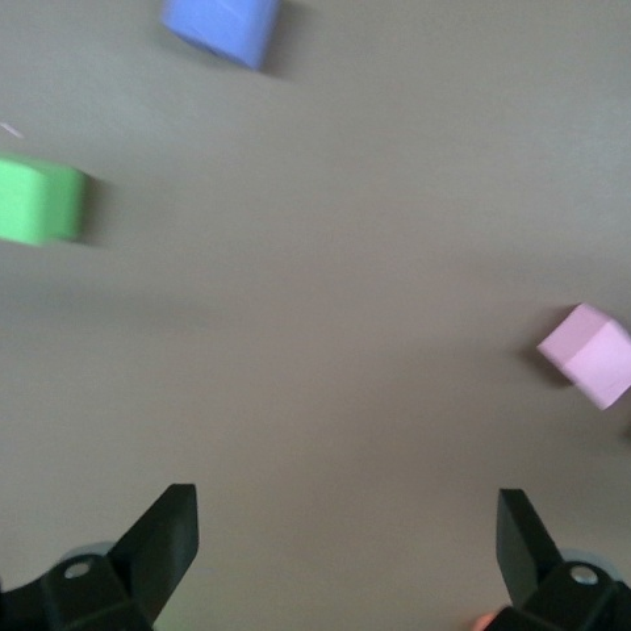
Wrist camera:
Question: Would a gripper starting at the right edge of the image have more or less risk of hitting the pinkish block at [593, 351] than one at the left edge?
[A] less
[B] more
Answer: B

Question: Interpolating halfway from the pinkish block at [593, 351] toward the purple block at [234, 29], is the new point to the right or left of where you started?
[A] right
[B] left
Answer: B

